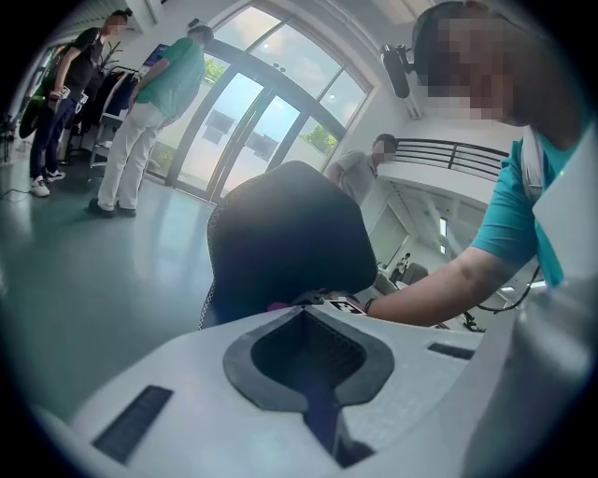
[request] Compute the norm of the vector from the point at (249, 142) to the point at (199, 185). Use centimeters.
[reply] Straight line: 118.5 centimeters.
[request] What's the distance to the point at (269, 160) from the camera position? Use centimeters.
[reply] Estimated at 247.1 centimeters.
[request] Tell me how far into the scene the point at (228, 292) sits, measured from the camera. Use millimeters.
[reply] About 292 millimeters from the camera.
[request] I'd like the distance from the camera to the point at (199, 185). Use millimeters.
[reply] Maybe 2135 millimeters.
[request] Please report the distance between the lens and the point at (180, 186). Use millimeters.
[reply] Estimated at 1975 millimeters.
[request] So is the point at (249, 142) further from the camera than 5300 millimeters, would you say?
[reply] nope
